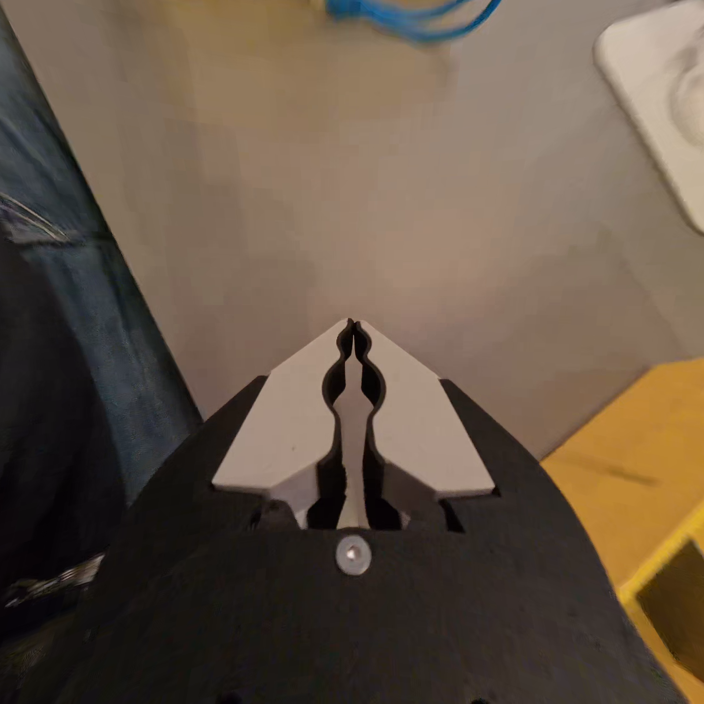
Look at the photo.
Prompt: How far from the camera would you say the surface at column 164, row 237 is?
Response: Roughly 20.1 cm.

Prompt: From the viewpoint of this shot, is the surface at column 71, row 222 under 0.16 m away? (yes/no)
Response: no

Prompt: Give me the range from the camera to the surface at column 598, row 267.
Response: Roughly 25.6 cm from the viewpoint.

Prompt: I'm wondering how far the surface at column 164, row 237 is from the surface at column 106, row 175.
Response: Just about 5.6 cm.

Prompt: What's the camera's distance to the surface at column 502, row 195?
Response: 24.9 cm from the camera.

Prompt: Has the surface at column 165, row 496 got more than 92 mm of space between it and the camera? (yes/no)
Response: no

